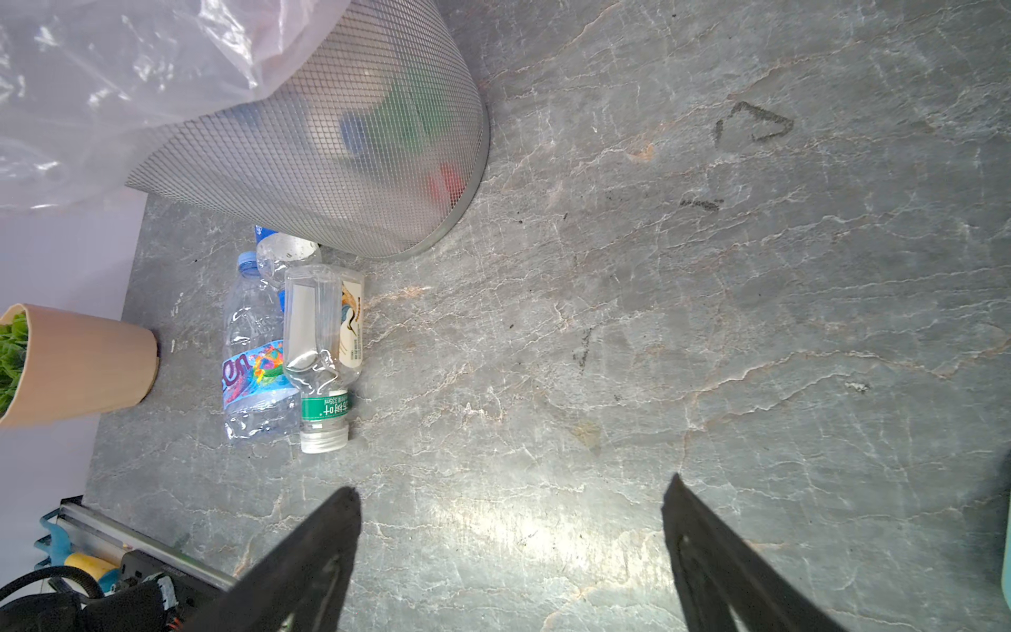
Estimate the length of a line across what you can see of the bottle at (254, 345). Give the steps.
Actual size ≈ 19.3 cm
Edge pixels: (246, 252), (263, 432)
Size in the image = √((263 − 246)² + (432 − 252)²) = 181 px
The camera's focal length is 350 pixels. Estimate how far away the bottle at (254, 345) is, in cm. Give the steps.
Distance = focal length × actual size ÷ size in the image = 350 × 19.3 ÷ 181 = 37.3 cm
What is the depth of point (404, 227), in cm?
31.3
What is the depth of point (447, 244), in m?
0.348
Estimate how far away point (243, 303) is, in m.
0.381
